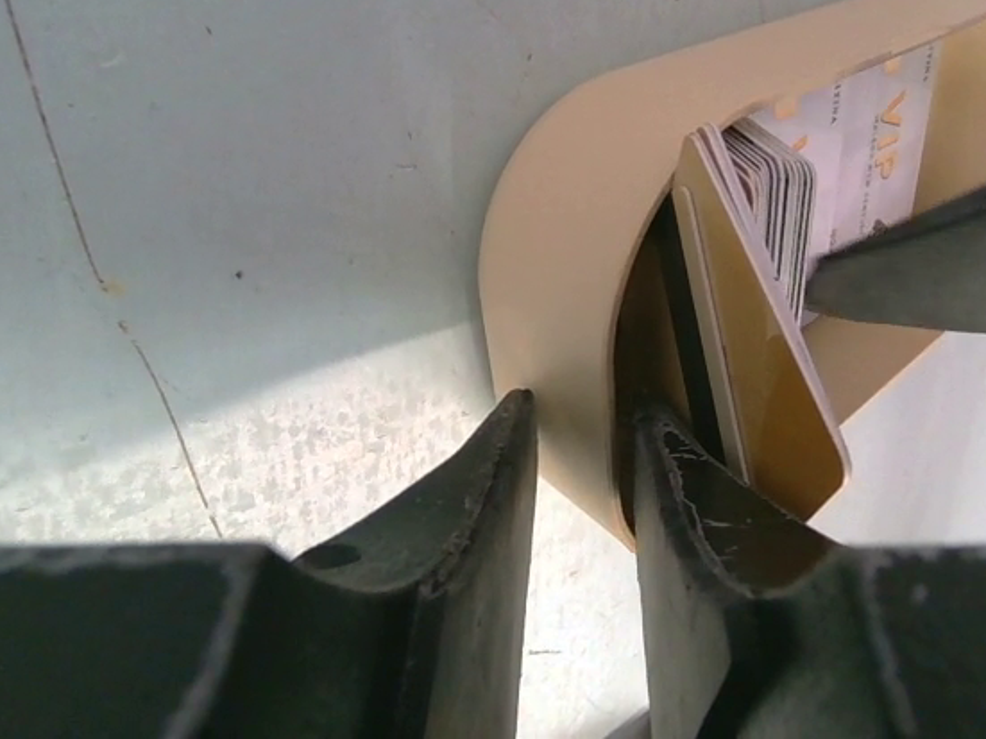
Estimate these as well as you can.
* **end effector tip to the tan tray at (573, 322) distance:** 25 millimeters
